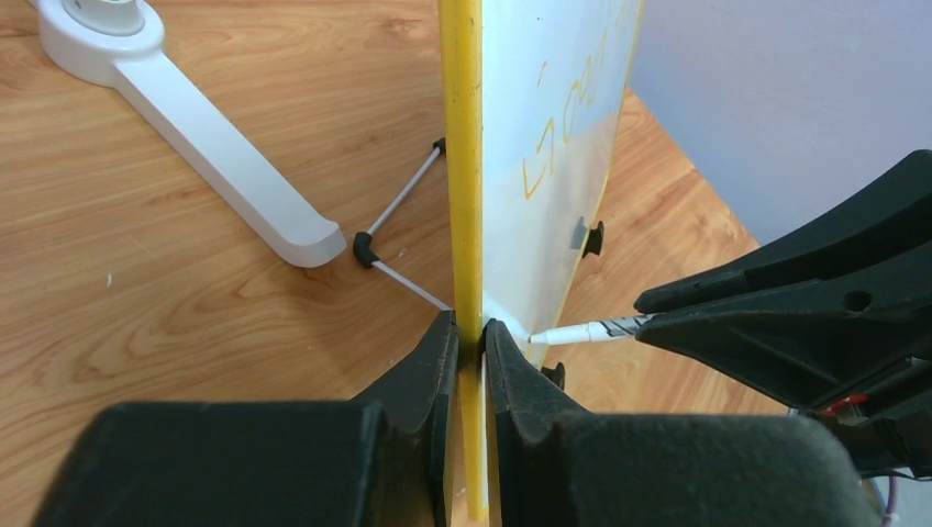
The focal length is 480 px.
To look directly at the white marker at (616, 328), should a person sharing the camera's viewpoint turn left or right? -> right
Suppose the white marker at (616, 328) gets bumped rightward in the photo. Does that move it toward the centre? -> no
